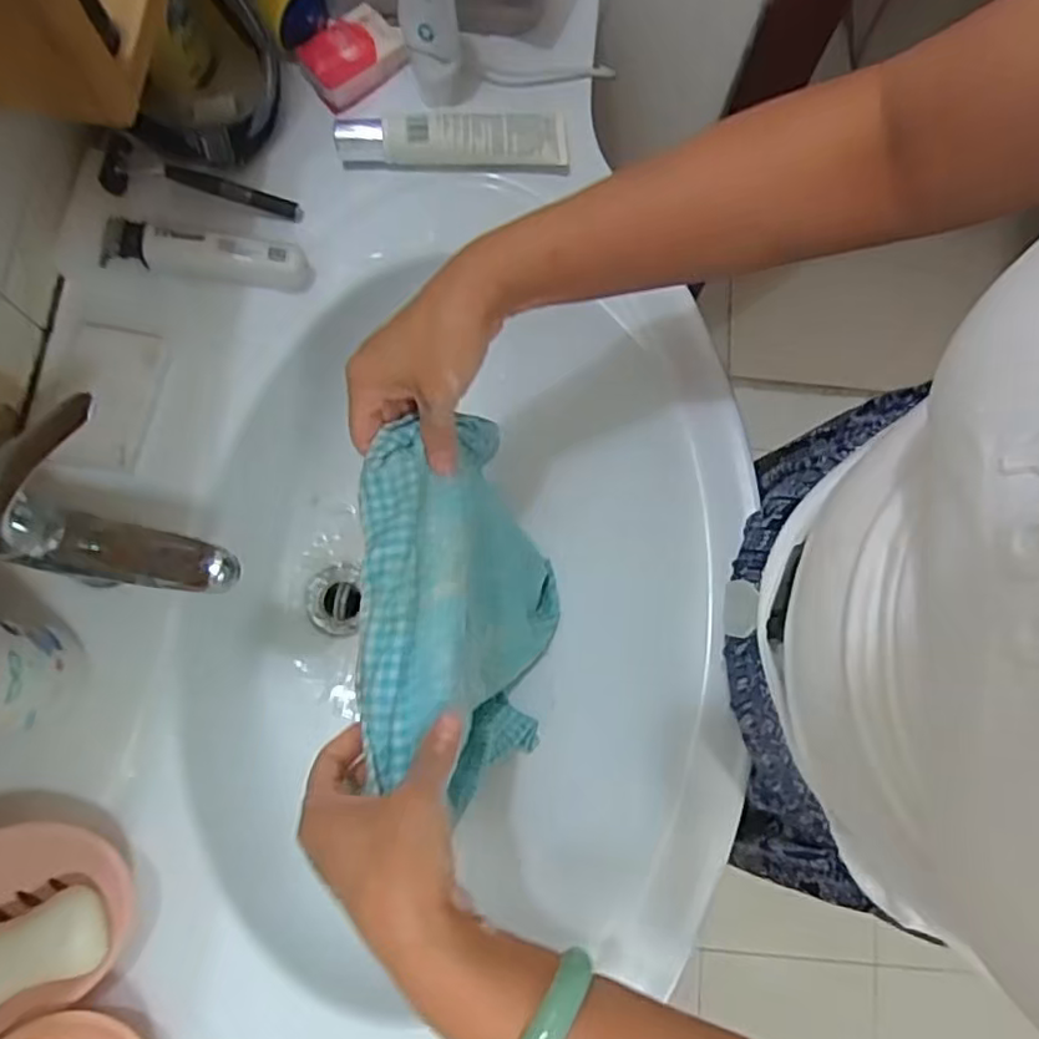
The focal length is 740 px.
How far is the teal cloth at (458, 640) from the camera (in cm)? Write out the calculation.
Edges: (460, 415), (455, 817)
Actual size across the view ≈ 28.1 cm
Apparent size = sqrt((460 - 455)^2 + (817 - 415)^2) = 402 px
Distance = focal length * actual size / apparent size = 740 * 28.1 / 402 = 51.7 cm
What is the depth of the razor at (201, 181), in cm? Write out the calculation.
Edges: (104, 145), (299, 222)
Actual size across the view ≈ 16.0 cm
Apparent size = sqrt((299 - 104)^2 + (222 - 145)^2) = 210 px
Distance = focal length * actual size / apparent size = 740 * 16.0 / 210 = 56.4 cm
